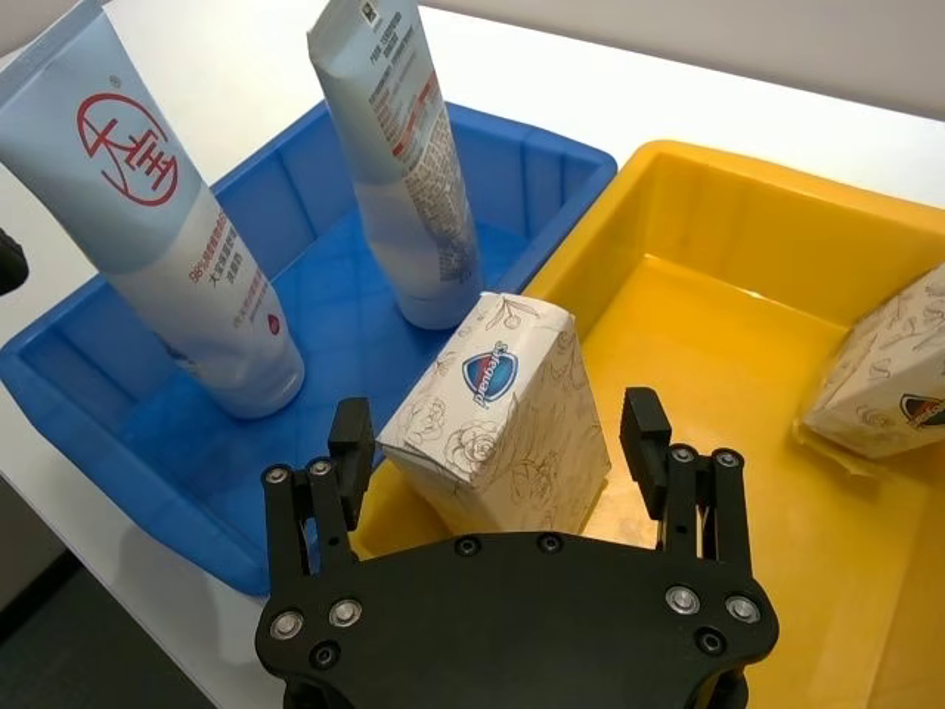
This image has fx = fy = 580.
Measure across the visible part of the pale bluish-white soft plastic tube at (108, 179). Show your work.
Actual size: about 17.3 cm
Endpoints: (29, 48), (255, 419)
Size in the image = sqrt((255 - 29)^2 + (419 - 48)^2) = 434 px
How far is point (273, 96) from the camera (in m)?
0.474
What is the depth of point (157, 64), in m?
0.532
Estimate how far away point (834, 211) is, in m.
0.238
